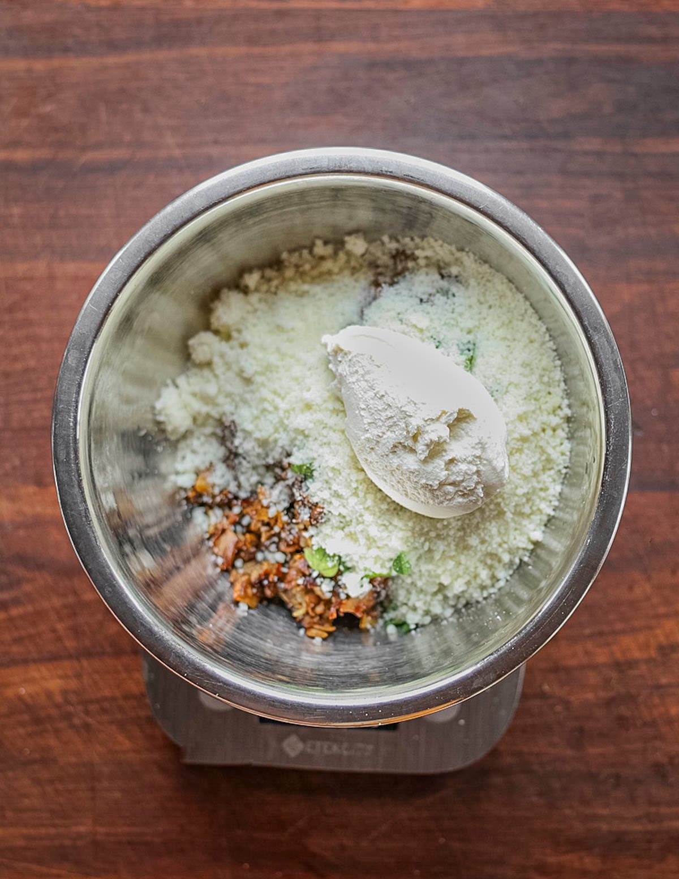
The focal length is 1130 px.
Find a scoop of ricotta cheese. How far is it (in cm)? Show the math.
Pixel: (418, 421)
Opposite edges: (343, 330), (485, 500)
Apparent size = √((485 − 343)² + (500 − 330)²) = 222 px
Physical size ≈ 8.5 cm
Depth = focal length × physical size ÷ apparent size = 1130 × 8.5 ÷ 222 = 43.3 cm
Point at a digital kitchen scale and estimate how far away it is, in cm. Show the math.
Pixel: (329, 745)
Opposite edges: (160, 726), (501, 737)
Apparent size = √((501 − 160)² + (737 − 726)²) = 341 px
Physical size ≈ 14.9 cm
Depth = focal length × physical size ÷ apparent size = 1130 × 14.9 ÷ 341 = 49.4 cm
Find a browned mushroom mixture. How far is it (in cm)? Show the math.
Pixel: (279, 556)
Opposite edges: (195, 481), (367, 627)
Apparent size = √((367 − 195)² + (627 − 481)²) = 226 px
Physical size ≈ 9.3 cm
Depth = focal length × physical size ÷ apparent size = 1130 × 9.3 ÷ 226 = 46.5 cm
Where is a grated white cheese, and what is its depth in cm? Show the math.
Pixel: (311, 414)
Opposite edges: (213, 316), (553, 505)
Apparent size = √((553 − 213)² + (505 − 316)²) = 389 px
Physical size ≈ 15.7 cm
Depth = focal length × physical size ÷ apparent size = 1130 × 15.7 ÷ 389 = 45.6 cm
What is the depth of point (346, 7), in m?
0.501
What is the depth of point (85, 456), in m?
0.418
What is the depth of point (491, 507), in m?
0.450
